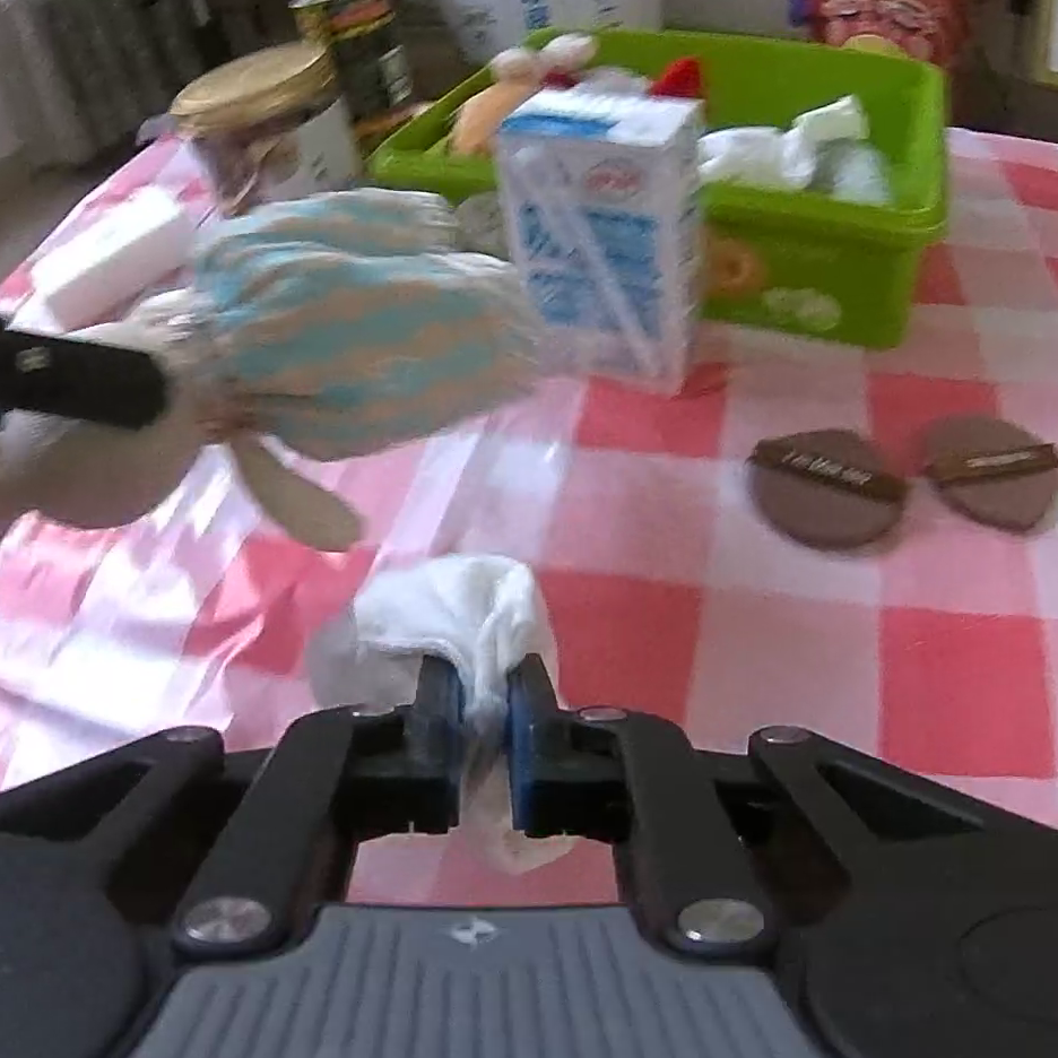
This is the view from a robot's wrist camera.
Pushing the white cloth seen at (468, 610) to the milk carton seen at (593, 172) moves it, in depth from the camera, farther
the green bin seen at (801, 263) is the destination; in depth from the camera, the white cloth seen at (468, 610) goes farther
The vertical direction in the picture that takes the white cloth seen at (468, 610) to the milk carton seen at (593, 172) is up.
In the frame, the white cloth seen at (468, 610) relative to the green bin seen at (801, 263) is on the left.
